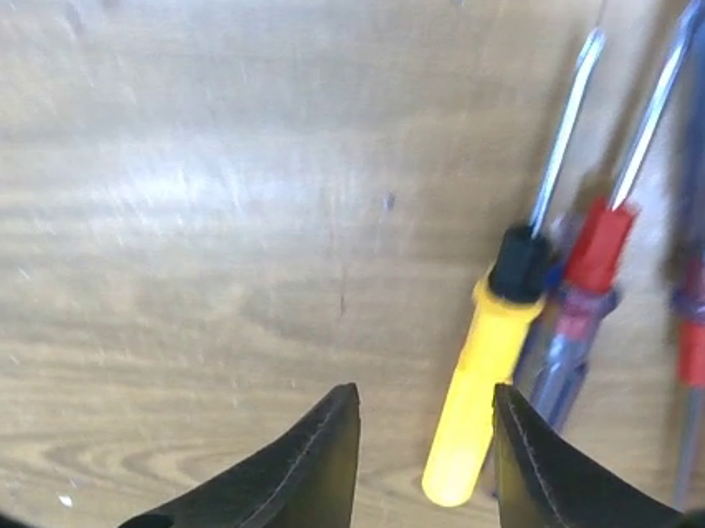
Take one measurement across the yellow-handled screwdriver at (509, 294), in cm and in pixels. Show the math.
Real size ≈ 14.6 cm
Endpoints: (433, 500), (605, 36)
Apparent size = sqrt((605 - 433)^2 + (500 - 36)^2) = 495 px
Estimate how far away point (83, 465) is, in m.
0.239
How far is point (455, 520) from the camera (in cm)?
23.7
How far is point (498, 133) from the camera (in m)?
0.165
